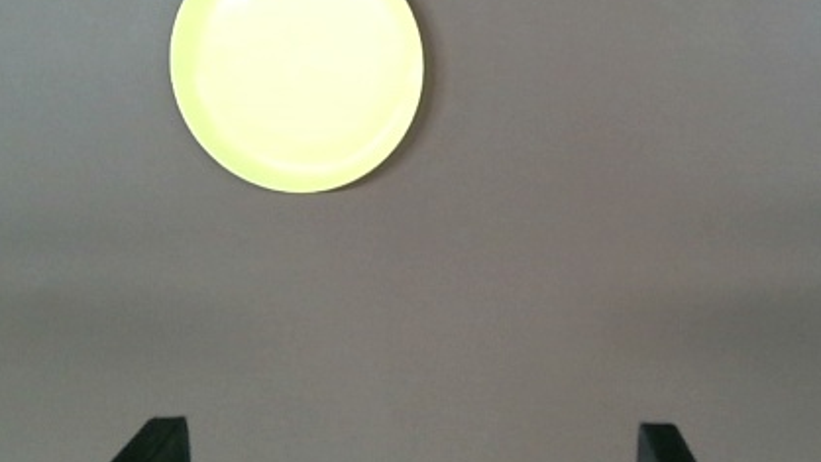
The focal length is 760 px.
Prompt: How far is the yellow plate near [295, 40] from my fingertips in millimeters? Digits only.
Response: 437

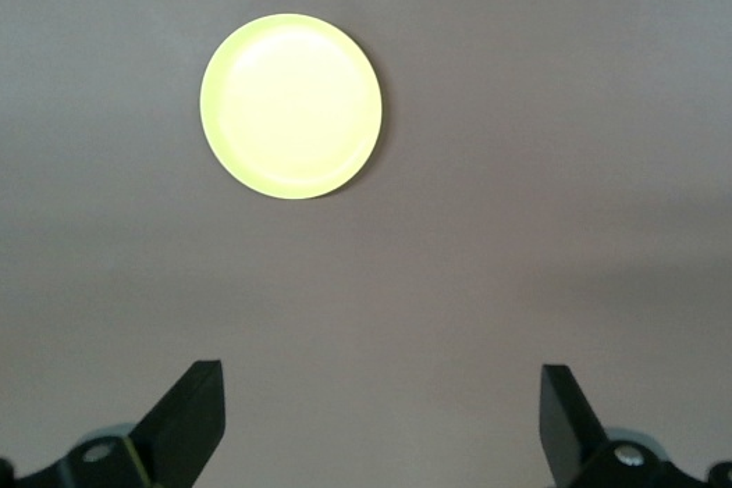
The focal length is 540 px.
Prompt: How far is the yellow plate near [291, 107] from my fingertips in millimeters? Digits only.
Response: 432

